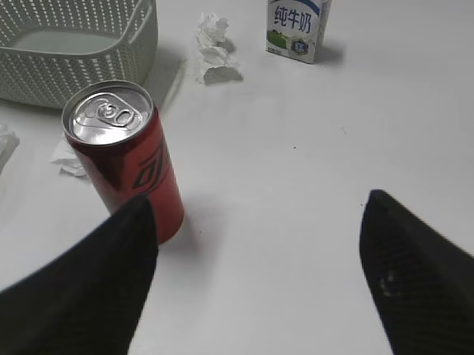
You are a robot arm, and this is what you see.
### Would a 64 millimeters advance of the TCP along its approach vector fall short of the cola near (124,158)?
Yes.

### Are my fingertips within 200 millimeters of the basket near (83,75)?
No.

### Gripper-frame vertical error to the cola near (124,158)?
Move 3.7 centimeters down.

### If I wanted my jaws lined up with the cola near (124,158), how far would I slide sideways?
8.0 centimeters to the left or so.

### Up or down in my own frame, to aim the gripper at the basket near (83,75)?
It's down.

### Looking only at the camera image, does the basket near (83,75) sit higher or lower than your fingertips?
The basket near (83,75) is higher in the camera image.

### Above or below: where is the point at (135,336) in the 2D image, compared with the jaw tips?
In the 2D image, the point at (135,336) is below the jaw tips.

